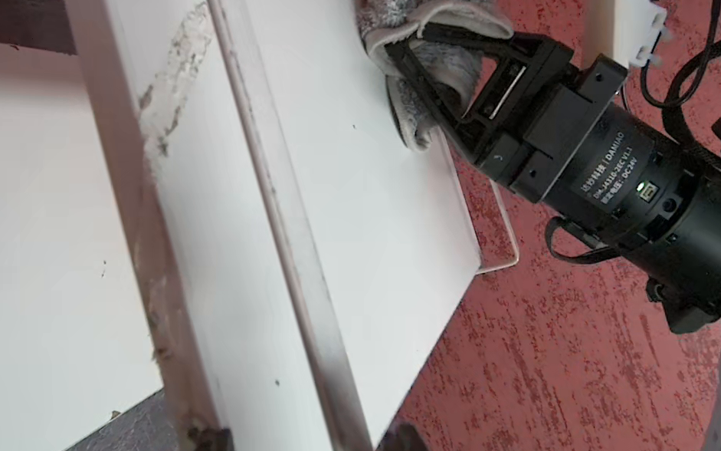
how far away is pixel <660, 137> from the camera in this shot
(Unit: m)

0.26

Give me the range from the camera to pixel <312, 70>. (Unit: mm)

189

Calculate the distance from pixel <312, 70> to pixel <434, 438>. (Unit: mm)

772

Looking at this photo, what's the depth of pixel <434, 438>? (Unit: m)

0.86

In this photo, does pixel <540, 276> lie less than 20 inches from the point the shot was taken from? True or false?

false

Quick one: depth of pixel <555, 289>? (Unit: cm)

77

